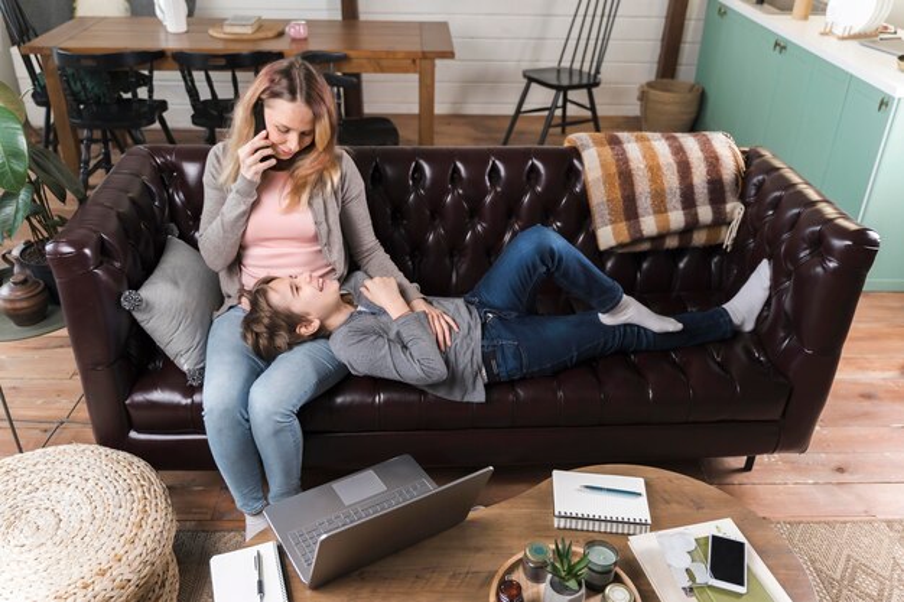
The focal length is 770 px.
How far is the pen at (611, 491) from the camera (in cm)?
163.0
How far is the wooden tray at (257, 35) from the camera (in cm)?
382.8
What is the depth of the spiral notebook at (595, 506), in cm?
159.7
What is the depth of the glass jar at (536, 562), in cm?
140.5
